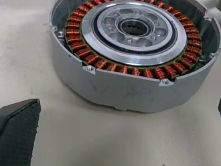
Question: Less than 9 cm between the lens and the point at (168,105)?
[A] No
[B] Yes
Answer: A

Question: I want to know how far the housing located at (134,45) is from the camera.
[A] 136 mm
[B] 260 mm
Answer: A

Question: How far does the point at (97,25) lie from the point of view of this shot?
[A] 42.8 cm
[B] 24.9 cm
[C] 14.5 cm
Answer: C

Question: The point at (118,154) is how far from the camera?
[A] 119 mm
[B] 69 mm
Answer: A

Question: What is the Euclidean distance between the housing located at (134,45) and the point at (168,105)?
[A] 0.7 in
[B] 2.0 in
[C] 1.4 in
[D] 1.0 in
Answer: C

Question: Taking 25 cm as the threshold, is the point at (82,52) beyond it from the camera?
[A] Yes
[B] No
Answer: B

